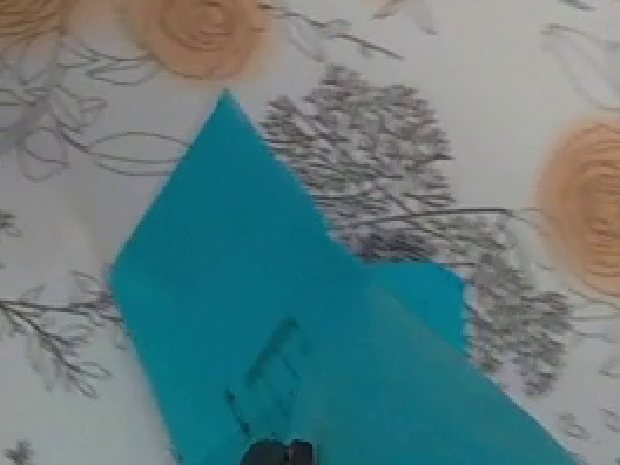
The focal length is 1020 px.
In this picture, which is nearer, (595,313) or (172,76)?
(172,76)

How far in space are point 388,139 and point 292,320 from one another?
5.9 centimetres

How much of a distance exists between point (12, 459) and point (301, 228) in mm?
65

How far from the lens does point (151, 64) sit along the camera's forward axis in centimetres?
19.5

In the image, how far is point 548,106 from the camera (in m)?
0.231

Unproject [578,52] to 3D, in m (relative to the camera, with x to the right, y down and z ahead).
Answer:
(0.063, -0.042, 0.235)

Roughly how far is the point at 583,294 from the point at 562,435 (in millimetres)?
31

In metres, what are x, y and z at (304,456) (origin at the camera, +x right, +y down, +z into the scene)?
(-0.001, 0.019, 0.091)

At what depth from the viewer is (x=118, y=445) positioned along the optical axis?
188 mm

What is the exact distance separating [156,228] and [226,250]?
0.018 metres

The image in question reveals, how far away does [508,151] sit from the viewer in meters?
0.225

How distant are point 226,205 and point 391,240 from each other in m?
0.045

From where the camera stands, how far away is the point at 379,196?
8.35 inches

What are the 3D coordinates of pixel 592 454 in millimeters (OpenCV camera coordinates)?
(61, 48, 227)

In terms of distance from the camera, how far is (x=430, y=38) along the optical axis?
0.723ft

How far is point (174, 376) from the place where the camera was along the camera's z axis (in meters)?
0.184

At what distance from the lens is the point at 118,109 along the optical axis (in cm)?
19.2

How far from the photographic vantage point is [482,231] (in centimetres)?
22.1

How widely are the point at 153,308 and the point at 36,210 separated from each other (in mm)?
28
